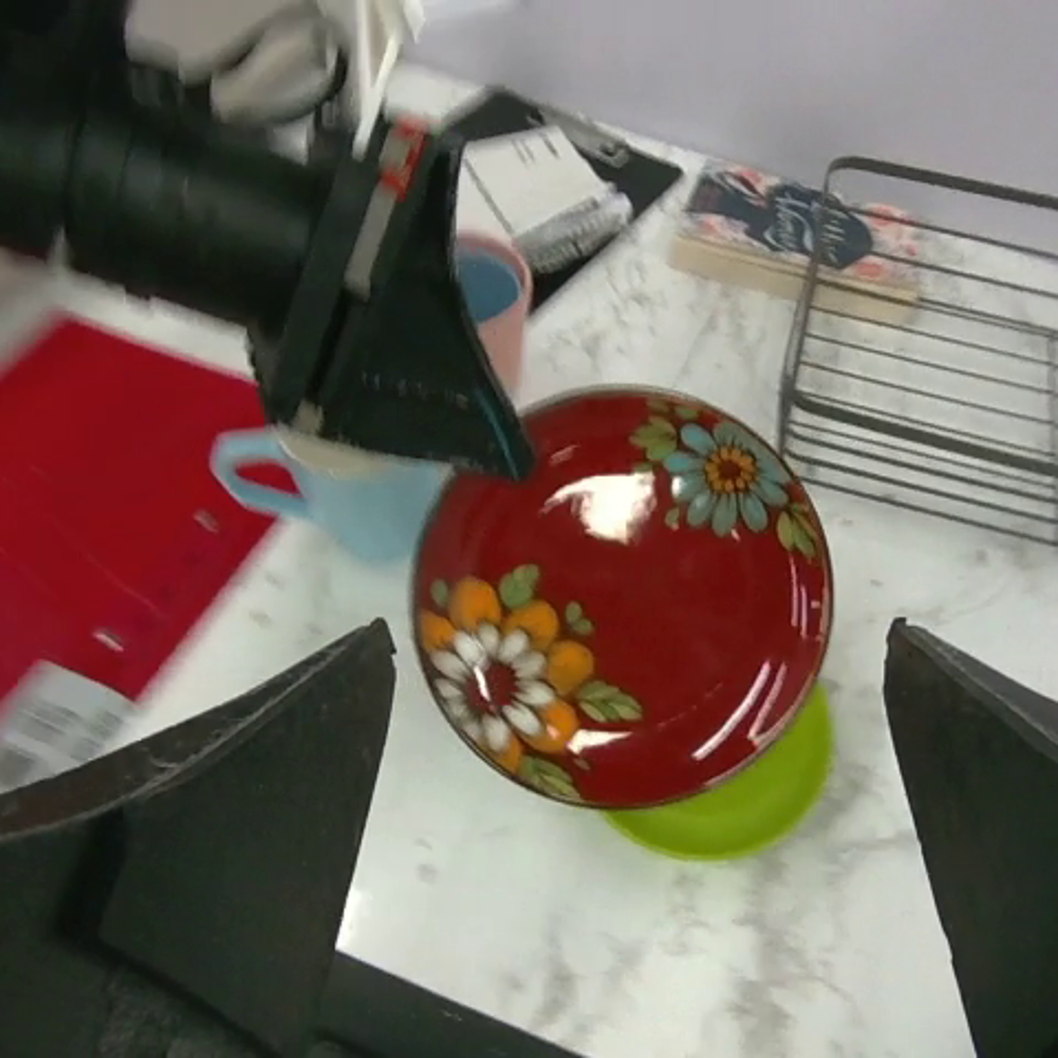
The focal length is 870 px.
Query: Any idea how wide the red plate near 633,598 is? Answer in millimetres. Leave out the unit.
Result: 157
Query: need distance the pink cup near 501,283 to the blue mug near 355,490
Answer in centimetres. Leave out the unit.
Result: 16.2
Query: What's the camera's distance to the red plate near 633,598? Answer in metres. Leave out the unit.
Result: 0.337
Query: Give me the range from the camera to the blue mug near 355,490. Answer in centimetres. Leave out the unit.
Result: 44.3
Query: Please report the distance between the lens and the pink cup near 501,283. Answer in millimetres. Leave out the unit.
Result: 519
